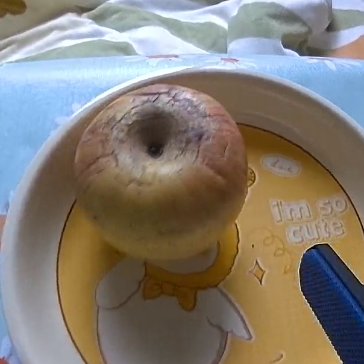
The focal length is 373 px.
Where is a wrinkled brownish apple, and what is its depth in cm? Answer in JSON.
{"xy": [161, 176], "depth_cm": 12.6}
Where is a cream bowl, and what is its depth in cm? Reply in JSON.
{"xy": [33, 226], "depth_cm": 15.6}
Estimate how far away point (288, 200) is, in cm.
18.8
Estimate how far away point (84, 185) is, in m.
0.135
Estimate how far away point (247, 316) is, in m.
0.156
